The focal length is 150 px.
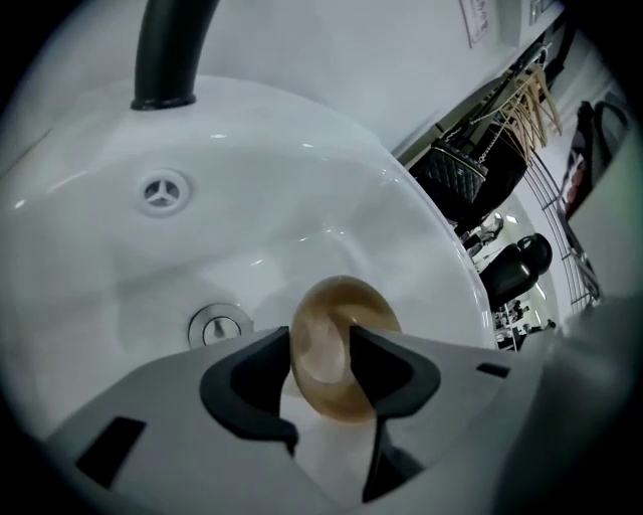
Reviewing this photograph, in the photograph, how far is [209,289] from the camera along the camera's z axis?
0.666 ft

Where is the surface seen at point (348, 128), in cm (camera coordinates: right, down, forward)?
(4.9, -21.5, 21.2)

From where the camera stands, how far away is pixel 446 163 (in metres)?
0.305

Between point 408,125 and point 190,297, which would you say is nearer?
point 190,297

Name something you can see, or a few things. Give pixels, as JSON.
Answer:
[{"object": "drain plug", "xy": [217, 327]}, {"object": "bowl", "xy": [337, 342]}]

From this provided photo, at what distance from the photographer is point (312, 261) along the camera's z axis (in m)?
0.280

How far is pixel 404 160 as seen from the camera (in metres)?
0.376

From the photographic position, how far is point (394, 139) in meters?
0.314

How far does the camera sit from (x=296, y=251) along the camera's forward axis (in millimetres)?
281

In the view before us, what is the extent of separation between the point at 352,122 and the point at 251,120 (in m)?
0.208

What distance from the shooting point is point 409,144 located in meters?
0.341

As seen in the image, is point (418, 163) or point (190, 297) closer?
point (190, 297)

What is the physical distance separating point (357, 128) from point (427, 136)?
0.253 m

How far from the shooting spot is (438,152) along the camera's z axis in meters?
0.304

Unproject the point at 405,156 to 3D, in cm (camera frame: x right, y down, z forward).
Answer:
(25.5, -29.1, 36.8)

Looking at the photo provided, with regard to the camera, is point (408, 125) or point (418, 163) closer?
point (408, 125)

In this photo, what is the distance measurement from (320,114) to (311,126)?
32mm

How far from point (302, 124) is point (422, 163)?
391mm
